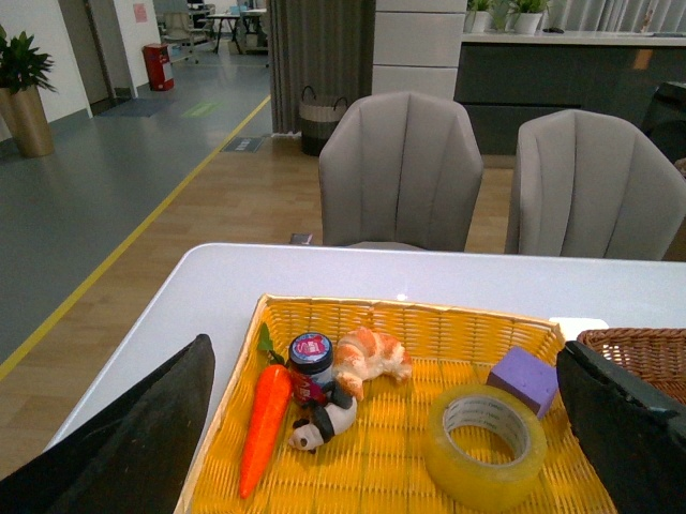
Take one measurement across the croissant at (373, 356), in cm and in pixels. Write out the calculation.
Actual span ≈ 8.9 cm
Opposite edges: (333, 375), (401, 345)
Span in pixels = √((401 − 333)² + (375 − 345)²) = 74 px
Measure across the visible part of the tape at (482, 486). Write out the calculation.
Actual span ≈ 10.5 cm
Opposite edges: (424, 435), (542, 459)
Span in pixels = √((542 − 424)² + (459 − 435)²) = 120 px
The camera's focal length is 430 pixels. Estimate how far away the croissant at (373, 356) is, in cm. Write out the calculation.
Depth = focal length × actual span ÷ span in pixels = 430 × 8.9 ÷ 74 = 51.7 cm
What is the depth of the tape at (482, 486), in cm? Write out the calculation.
Depth = focal length × actual span ÷ span in pixels = 430 × 10.5 ÷ 120 = 37.6 cm
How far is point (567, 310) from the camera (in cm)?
65.3
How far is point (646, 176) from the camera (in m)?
0.962
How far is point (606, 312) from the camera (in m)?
0.649
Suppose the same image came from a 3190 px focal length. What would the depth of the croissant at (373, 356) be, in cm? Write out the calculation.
Depth = focal length × actual span ÷ span in pixels = 3190 × 8.9 ÷ 74 = 383.7 cm
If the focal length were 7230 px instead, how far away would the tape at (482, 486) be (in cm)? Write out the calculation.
Depth = focal length × actual span ÷ span in pixels = 7230 × 10.5 ÷ 120 = 632.6 cm
